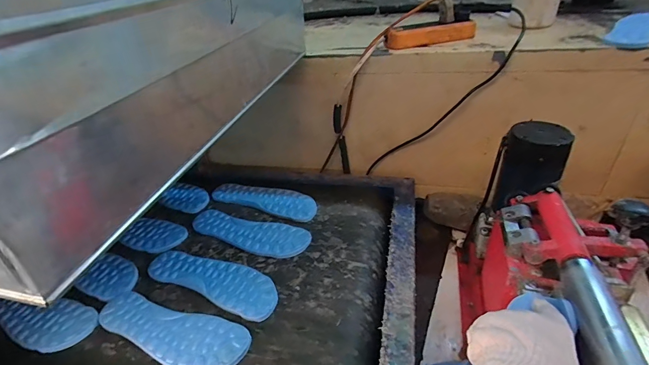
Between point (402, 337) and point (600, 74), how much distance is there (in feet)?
1.83

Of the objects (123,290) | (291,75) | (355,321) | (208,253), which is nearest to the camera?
(355,321)

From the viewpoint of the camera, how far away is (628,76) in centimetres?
58.8

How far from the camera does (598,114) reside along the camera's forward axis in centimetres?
65.5

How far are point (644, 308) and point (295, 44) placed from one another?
767 millimetres

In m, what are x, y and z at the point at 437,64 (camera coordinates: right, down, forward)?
(0.211, -0.221, 0.653)

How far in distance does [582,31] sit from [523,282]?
550mm

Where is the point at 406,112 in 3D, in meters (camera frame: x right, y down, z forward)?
(0.171, -0.145, 0.725)

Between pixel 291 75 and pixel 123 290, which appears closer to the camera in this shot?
pixel 123 290

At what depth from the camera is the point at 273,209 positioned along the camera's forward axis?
0.73 metres

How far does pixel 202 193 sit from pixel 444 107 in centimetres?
55.8

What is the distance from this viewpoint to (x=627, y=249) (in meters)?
0.40

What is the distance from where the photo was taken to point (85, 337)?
0.52m

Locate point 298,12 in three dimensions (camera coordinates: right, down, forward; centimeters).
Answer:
(-4.6, -30.2, 61.9)

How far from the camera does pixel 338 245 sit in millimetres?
640

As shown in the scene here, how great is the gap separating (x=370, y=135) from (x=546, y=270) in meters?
0.44

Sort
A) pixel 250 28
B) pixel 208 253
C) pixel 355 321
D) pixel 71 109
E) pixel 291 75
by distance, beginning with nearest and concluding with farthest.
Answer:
pixel 71 109, pixel 250 28, pixel 355 321, pixel 208 253, pixel 291 75

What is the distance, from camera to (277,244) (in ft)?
2.11

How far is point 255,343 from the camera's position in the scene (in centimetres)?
49.2

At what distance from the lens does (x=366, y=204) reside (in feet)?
2.44

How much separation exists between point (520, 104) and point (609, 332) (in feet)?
1.56

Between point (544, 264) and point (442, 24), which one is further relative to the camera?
point (442, 24)
